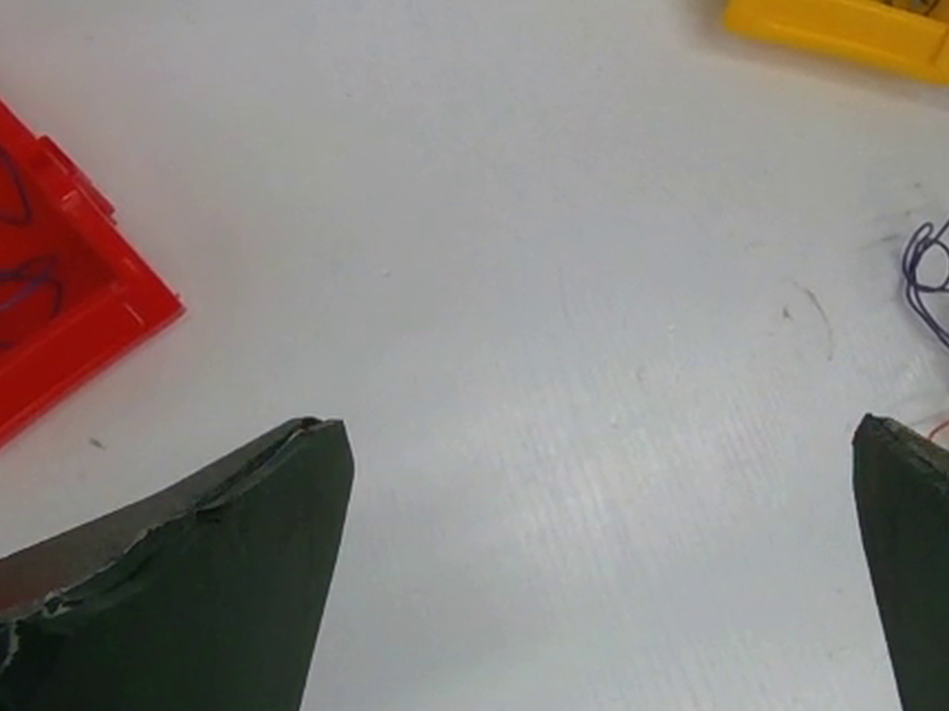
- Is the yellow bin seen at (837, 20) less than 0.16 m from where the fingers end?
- no
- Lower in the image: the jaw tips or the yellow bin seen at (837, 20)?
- the jaw tips
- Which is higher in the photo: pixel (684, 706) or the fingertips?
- the fingertips
